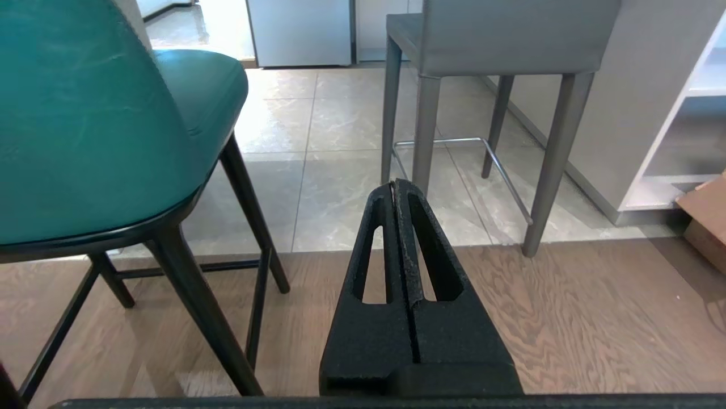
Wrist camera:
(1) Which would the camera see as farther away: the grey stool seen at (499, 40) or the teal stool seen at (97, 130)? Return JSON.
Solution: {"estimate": "grey stool"}
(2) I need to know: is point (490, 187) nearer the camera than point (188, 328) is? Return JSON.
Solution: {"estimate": false}
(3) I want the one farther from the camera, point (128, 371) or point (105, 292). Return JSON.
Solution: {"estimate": "point (105, 292)"}
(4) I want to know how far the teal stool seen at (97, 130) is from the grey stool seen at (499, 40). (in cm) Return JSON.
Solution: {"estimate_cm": 69.9}
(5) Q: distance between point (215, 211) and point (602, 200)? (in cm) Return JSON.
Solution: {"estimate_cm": 131.3}
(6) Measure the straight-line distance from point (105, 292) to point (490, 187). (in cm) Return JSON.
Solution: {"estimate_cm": 129.5}
